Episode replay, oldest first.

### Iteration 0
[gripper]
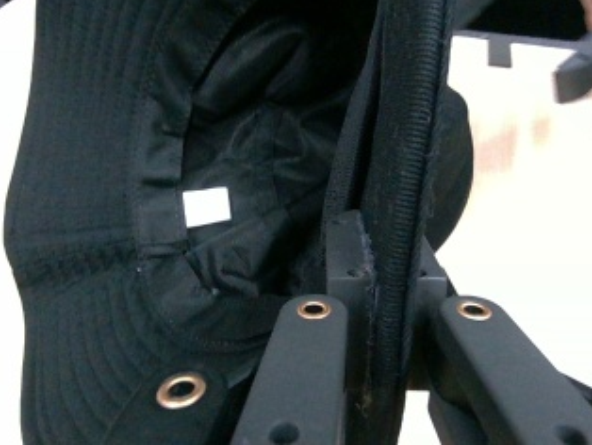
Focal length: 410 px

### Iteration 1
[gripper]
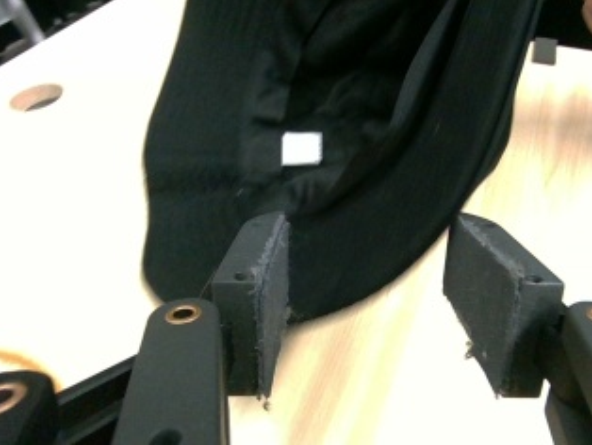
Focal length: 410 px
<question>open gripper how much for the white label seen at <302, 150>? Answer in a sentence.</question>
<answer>My estimate is 2.9 cm.</answer>
